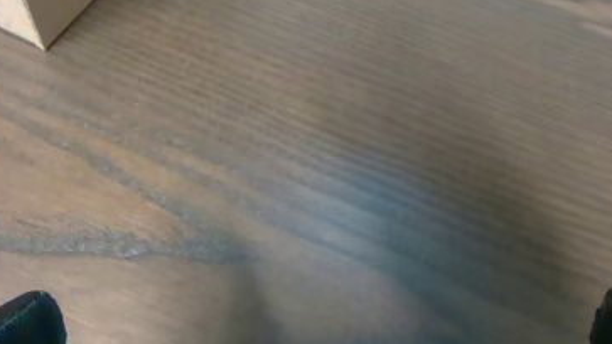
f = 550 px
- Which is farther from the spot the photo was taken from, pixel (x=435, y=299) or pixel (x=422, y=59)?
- pixel (x=422, y=59)
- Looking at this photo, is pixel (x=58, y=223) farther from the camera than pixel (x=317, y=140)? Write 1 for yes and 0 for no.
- 0
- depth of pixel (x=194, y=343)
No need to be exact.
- 7 in
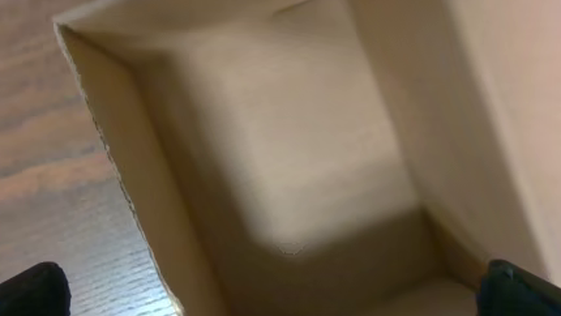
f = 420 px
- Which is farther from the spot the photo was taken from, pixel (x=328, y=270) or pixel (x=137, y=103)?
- pixel (x=328, y=270)
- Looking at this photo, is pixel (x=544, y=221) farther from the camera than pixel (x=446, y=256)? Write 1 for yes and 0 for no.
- 0
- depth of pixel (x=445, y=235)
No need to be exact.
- 10 in
